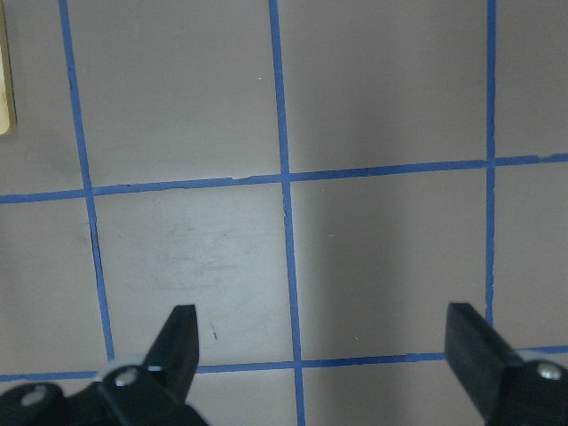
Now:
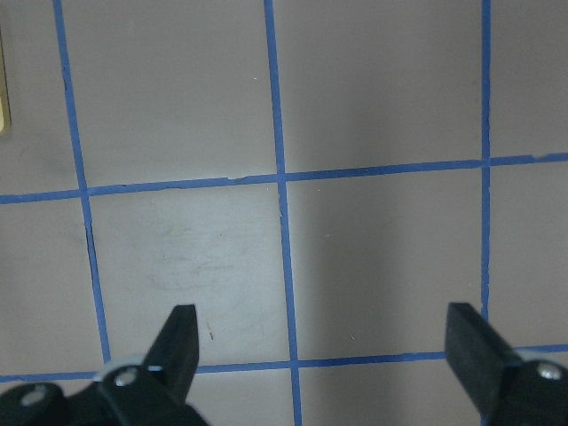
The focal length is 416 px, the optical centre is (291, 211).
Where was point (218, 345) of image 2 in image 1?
[222, 345]
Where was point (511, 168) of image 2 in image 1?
[516, 168]
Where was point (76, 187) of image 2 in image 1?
[81, 187]
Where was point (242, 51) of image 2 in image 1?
[247, 51]
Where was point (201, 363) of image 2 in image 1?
[204, 363]
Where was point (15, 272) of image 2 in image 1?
[20, 272]
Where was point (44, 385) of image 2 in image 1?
on the gripper
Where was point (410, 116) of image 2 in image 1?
[414, 116]
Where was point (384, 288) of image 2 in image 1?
[388, 289]
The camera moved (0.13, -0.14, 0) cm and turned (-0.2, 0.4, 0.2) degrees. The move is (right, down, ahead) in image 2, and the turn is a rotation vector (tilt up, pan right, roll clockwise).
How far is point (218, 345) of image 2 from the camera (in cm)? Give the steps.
In image 1: (222, 345)
Lens distortion: small
Without the rotation = (222, 345) rotated by (0.2, -0.4, -0.2) degrees = (220, 344)
Shift in x = 220 − 218 = 2 px, too small to triangulate
Estimated depth ≈ 53.9 cm
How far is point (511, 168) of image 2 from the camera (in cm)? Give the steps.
In image 1: (516, 168)
Lens distortion: small
Without the rotation = (516, 168) rotated by (0.2, -0.4, -0.2) degrees = (512, 166)
Shift in y = 166 − 168 = -2 px, too small to triangulate
Estimated depth ≈ 49.6 cm
